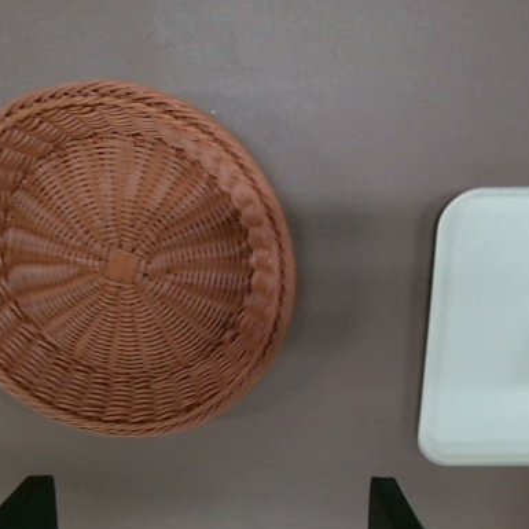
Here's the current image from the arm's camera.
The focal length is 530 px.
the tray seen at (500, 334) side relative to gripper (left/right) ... Right.
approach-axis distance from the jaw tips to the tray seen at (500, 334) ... 0.322 m.
